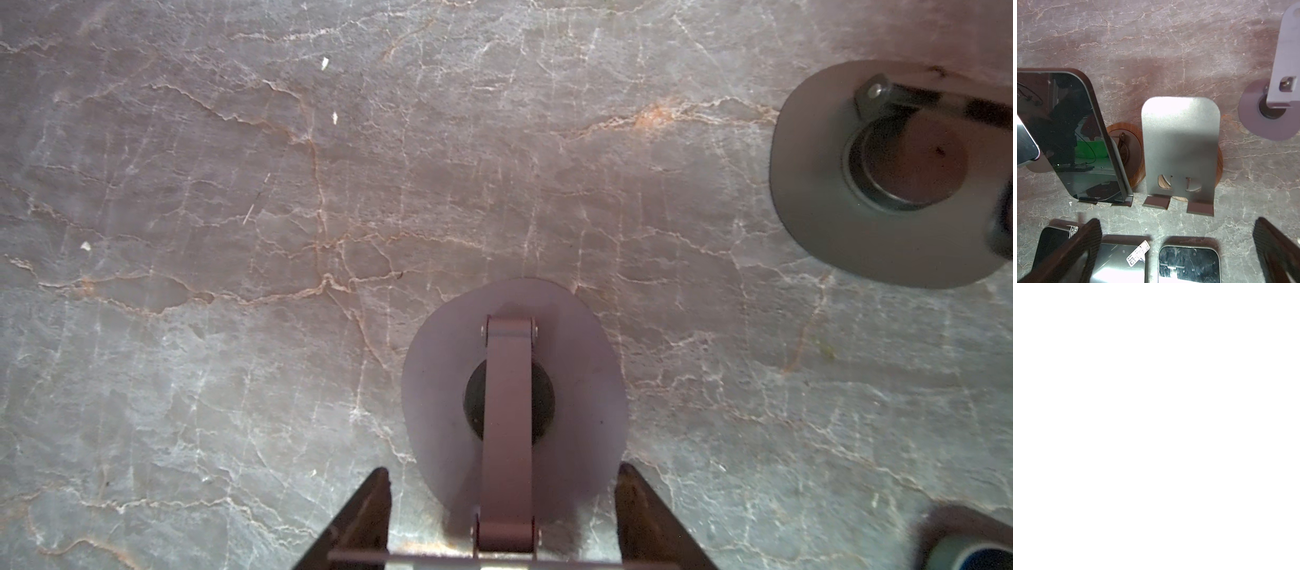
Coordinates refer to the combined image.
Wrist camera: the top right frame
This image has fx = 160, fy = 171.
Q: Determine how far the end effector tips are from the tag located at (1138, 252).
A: 130 mm
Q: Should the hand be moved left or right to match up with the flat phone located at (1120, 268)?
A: left
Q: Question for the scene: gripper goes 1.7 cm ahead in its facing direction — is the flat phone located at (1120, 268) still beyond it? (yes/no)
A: yes
